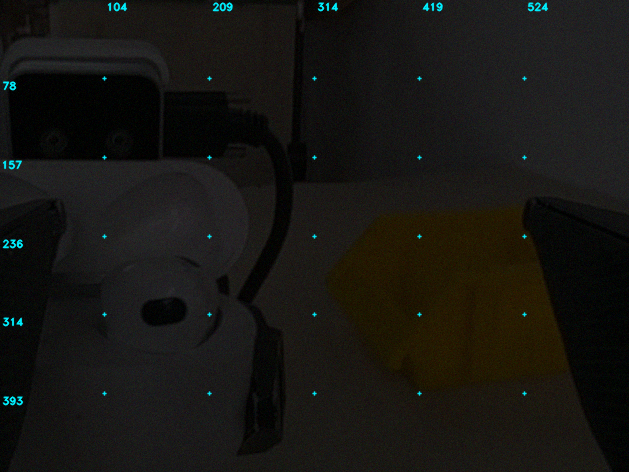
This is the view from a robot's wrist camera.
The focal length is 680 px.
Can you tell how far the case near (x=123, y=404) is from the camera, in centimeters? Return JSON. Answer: {"answer_cm": 10.4}
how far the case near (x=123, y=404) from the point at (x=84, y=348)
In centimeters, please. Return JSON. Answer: {"answer_cm": 1.1}
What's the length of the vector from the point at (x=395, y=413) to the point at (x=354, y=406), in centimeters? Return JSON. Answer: {"answer_cm": 2.4}
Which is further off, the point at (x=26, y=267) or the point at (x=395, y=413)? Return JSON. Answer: {"answer": "point at (x=395, y=413)"}
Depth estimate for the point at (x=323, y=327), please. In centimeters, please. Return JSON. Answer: {"answer_cm": 49.7}
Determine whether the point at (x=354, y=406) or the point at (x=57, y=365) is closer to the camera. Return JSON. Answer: {"answer": "point at (x=57, y=365)"}
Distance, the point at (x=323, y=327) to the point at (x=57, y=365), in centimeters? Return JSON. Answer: {"answer_cm": 40.2}
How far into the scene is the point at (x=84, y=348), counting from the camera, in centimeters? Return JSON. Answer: {"answer_cm": 10.6}
